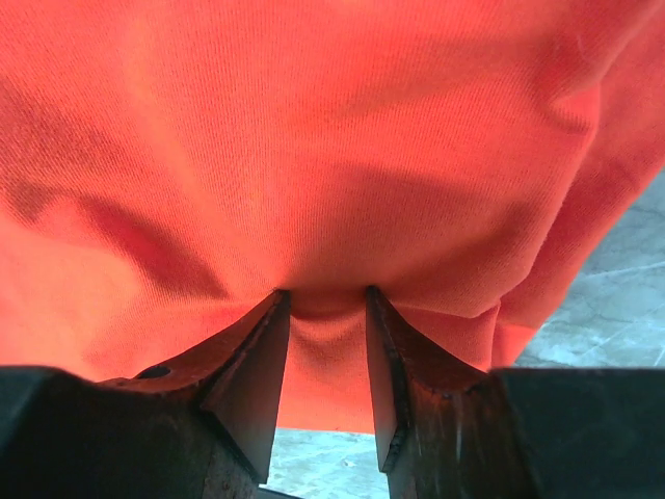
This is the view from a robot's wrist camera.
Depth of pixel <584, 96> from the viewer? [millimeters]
Roughly 93mm from the viewpoint.
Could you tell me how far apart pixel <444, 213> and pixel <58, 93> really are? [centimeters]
It's about 10.7cm.
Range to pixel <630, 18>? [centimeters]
It's about 8.3cm away.
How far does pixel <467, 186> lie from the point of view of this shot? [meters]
It's 0.111m away.
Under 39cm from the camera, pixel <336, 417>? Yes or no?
yes
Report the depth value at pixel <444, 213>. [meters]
It's about 0.117m away.
